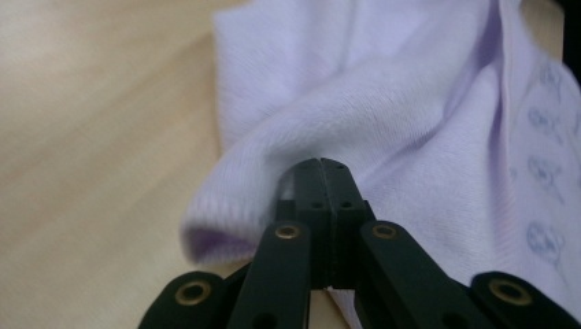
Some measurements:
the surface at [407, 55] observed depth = 7 in
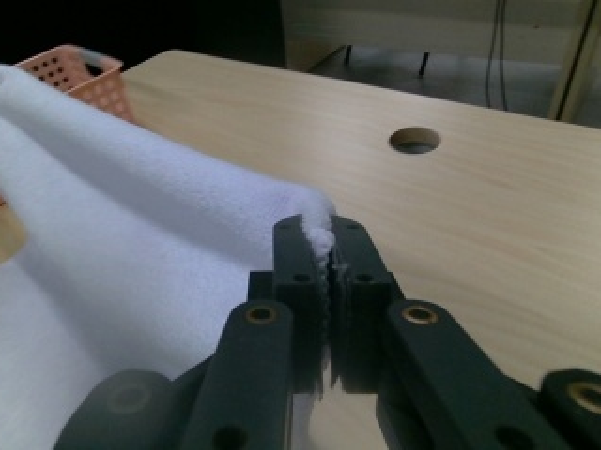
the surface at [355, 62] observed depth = 82 in
